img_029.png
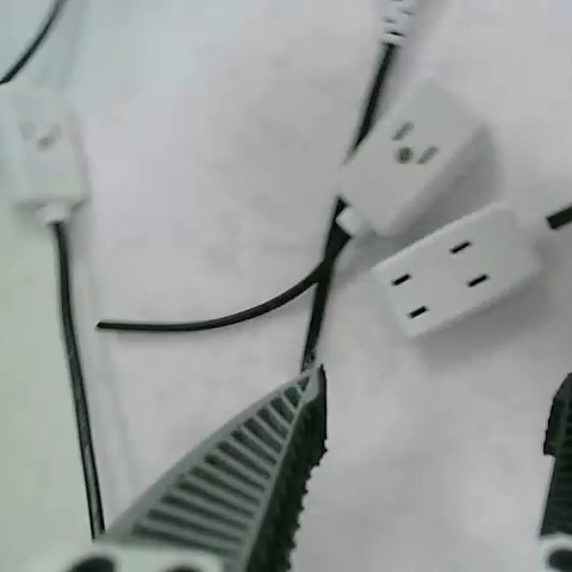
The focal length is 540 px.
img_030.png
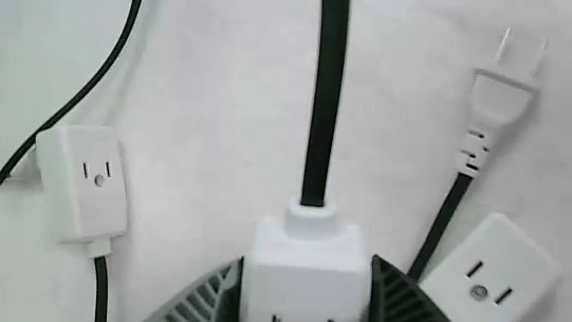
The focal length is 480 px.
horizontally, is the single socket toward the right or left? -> left
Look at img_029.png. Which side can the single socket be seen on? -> right
